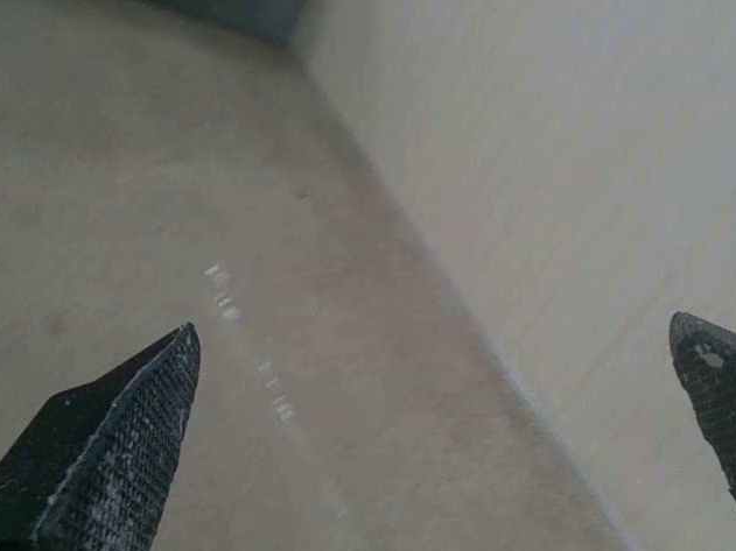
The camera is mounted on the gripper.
Measured from the camera, the spot at 345,309 is 650 millimetres away.
The Euclidean distance from the spot at 519,100 to the spot at 174,527 measures 612 millimetres.
A string stretched from the spot at 610,378 to the spot at 239,228 would measure 497 millimetres.
From where the picture was taken, the spot at 174,527 is about 377 millimetres away.
From the viewpoint, the spot at 610,378 is farther than the spot at 239,228 by approximately 124 millimetres.
The distance of the spot at 291,145 from the spot at 345,309 is about 239 millimetres.
The estimated depth of the spot at 291,145 from the camera is 802 millimetres.
Along the camera's viewing axis, the spot at 519,100 is 785 millimetres out.
